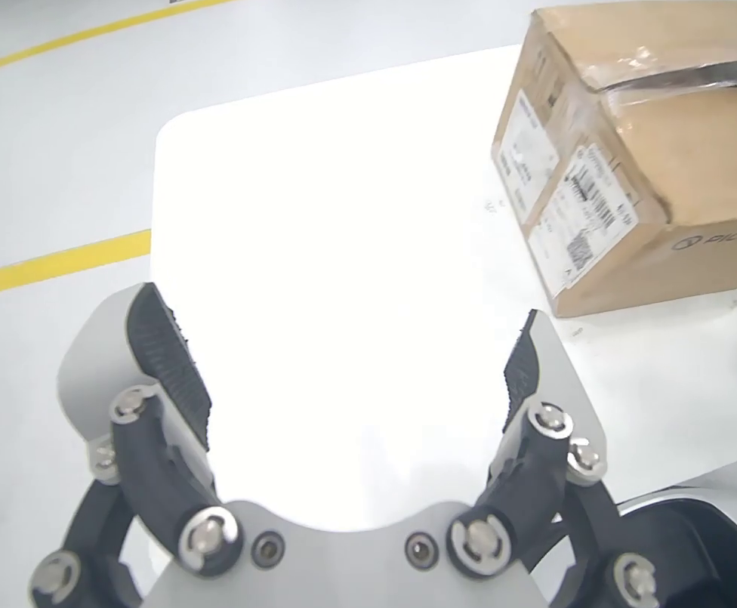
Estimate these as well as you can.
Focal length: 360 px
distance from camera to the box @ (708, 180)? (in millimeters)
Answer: 233
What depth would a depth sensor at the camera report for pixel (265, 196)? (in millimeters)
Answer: 443
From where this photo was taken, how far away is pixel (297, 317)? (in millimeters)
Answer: 380
